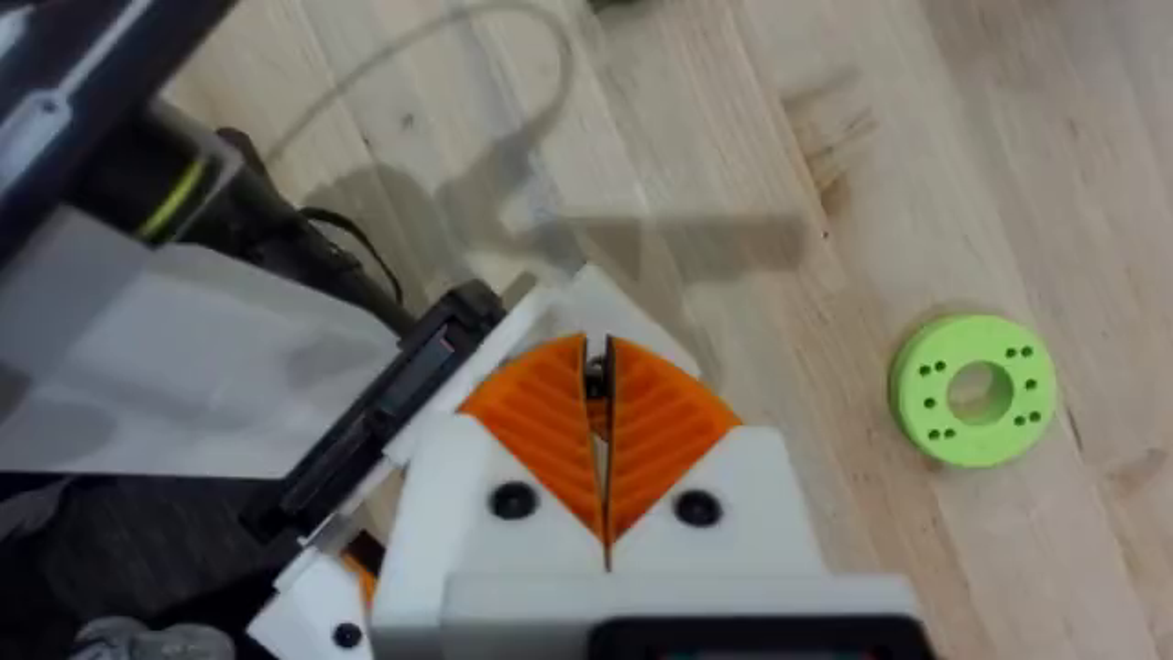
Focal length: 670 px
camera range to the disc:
0.397 meters
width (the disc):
0.092 meters
